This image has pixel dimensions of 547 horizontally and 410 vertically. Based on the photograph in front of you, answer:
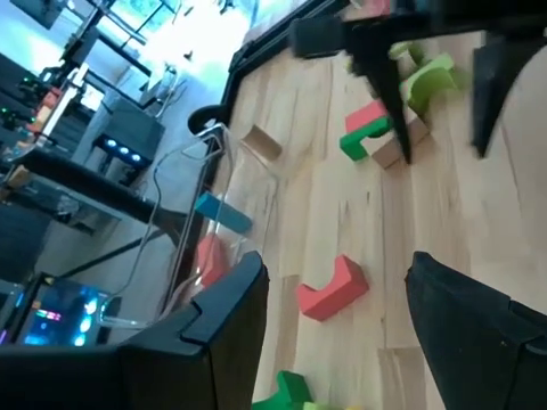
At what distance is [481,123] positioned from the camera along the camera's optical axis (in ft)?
0.74

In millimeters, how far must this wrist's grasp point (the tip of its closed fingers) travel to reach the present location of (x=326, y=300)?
235

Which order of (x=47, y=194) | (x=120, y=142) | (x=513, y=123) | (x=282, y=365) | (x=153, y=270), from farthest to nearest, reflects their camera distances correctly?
1. (x=47, y=194)
2. (x=120, y=142)
3. (x=153, y=270)
4. (x=282, y=365)
5. (x=513, y=123)

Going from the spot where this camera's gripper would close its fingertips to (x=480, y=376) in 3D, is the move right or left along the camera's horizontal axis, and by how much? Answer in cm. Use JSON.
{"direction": "right", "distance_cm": 2.0}

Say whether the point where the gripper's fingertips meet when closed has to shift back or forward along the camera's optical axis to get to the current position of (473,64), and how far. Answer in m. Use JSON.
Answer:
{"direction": "forward", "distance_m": 0.132}

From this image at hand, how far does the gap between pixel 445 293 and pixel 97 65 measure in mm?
4385

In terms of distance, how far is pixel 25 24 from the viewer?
3.79 meters

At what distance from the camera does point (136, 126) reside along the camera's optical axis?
3.52 meters

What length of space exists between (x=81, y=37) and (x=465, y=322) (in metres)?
4.30

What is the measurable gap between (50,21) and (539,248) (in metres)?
4.15

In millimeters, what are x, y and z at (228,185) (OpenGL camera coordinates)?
(-72, 32, -612)

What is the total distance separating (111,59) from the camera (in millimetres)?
3937

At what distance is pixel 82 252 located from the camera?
3.77 meters

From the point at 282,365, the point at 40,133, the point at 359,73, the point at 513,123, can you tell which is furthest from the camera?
the point at 40,133

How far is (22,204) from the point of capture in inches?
139.31

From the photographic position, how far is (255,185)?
1.815 ft

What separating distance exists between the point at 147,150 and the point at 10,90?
146.0 cm

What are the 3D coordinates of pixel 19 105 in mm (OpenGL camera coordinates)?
(-2405, 949, -3688)

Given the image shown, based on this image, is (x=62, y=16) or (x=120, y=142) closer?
(x=120, y=142)

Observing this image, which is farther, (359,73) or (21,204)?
(21,204)

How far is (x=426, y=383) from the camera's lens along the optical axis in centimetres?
26.1

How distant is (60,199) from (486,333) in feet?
13.64

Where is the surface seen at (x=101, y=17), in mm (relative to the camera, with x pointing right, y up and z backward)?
(-1739, 1909, -3890)

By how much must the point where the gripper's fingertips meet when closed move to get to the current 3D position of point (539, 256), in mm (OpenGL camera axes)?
(170, -17, -138)

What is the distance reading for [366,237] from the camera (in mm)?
364

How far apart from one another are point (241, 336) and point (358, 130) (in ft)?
1.18
